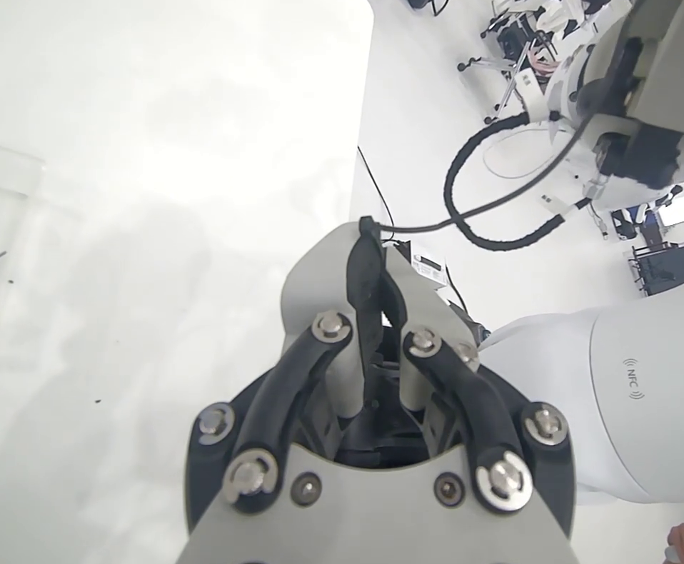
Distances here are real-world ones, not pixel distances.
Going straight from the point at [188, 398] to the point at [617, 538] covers 325 centimeters.
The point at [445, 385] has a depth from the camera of 8 centimeters.
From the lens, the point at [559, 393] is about 35 centimeters away.
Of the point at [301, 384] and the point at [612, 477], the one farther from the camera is the point at [612, 477].
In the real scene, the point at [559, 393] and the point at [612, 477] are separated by 9 centimeters, point to point.
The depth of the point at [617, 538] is 216 centimeters.
